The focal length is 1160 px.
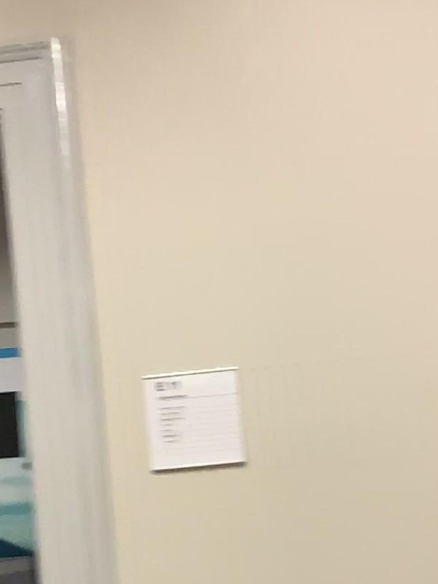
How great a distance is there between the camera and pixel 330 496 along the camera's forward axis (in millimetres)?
2520

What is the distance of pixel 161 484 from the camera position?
255 centimetres

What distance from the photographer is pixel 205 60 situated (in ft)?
8.77

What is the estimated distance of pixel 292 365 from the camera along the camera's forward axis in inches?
101

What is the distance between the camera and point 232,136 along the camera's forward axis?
8.68 feet

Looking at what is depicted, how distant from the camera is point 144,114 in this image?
8.76 ft

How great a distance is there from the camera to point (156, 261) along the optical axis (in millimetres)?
2622

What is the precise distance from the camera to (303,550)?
98.8 inches
